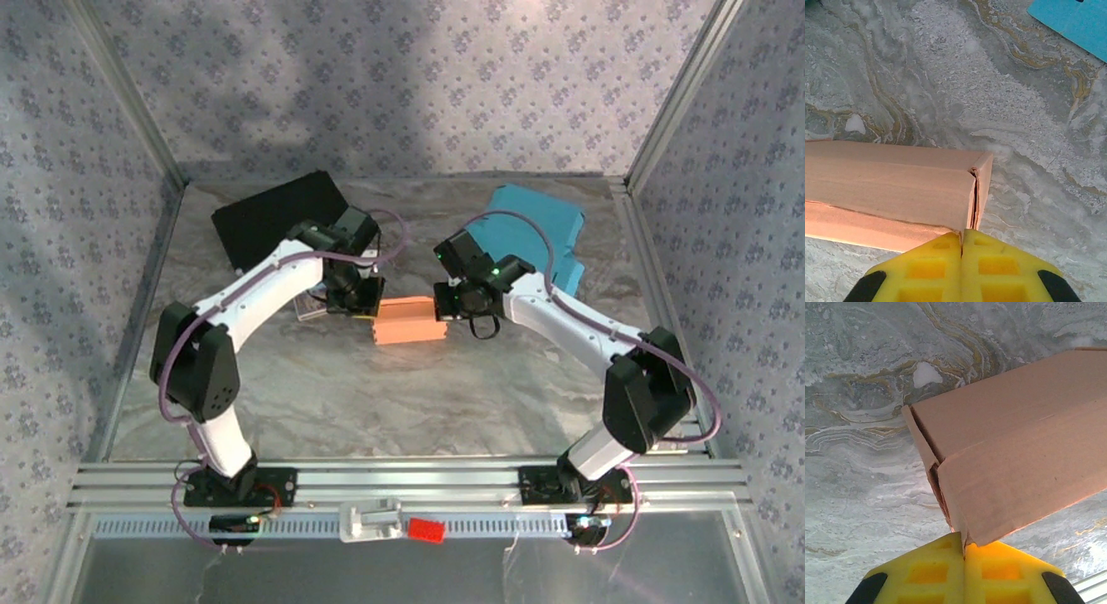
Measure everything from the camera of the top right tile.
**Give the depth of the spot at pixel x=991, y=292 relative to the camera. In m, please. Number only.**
0.059

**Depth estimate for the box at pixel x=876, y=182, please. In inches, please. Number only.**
4.4

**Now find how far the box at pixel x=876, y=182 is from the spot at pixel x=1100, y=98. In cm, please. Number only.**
17.8

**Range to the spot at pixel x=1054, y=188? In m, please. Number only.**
0.198

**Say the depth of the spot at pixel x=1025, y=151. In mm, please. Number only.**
202

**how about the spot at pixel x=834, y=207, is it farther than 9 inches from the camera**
No.

